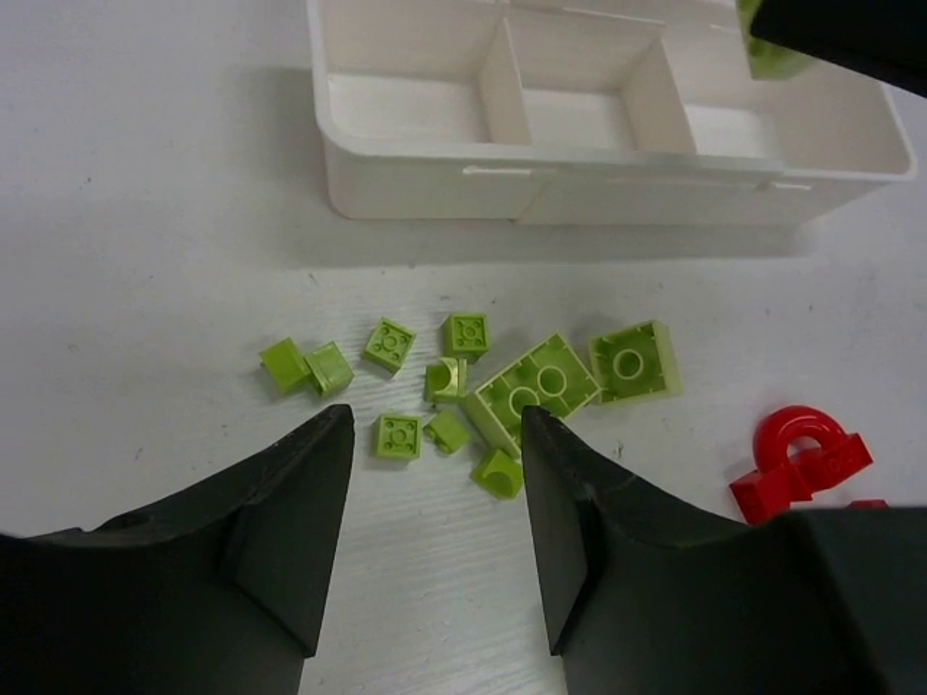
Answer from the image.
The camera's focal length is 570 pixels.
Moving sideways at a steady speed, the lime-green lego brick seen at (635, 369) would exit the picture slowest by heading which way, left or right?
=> left
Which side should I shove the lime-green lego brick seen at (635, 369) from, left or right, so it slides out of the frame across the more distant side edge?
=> right
